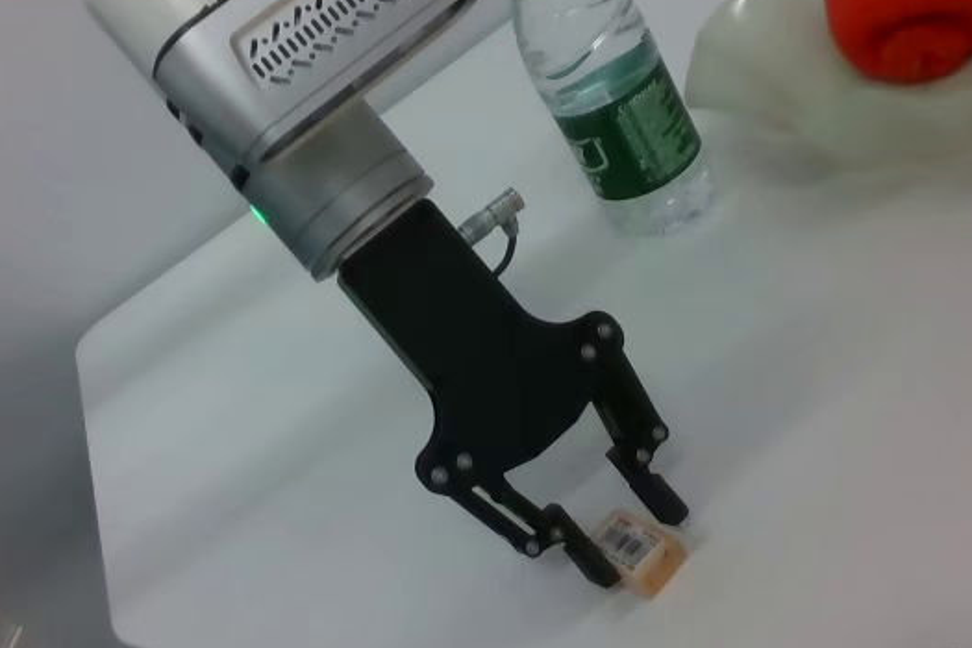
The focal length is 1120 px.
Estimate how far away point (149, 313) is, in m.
0.877
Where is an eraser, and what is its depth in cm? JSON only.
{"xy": [650, 550], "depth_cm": 40.3}
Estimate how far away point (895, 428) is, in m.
0.405
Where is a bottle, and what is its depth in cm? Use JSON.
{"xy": [613, 76], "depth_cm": 53.2}
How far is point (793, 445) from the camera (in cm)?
42.4
